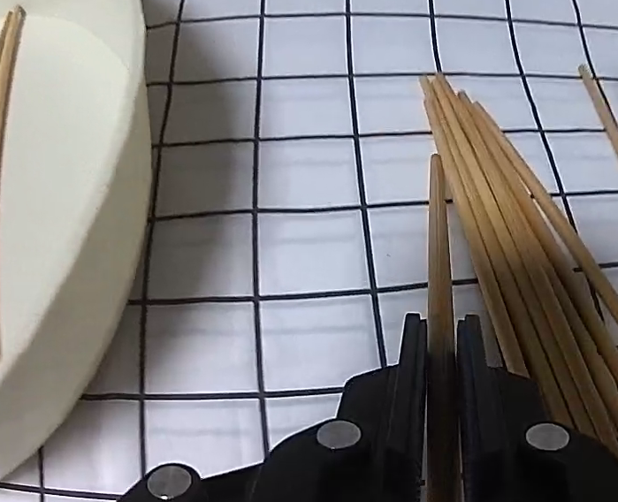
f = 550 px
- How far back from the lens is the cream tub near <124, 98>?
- 15.7 centimetres
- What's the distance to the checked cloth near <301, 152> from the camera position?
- 24.3 centimetres
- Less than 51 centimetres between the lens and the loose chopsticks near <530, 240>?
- yes
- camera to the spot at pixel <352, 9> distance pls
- 27.1 centimetres
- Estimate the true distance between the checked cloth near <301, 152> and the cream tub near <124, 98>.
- 10.2 centimetres
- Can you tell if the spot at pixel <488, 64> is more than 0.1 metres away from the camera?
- yes
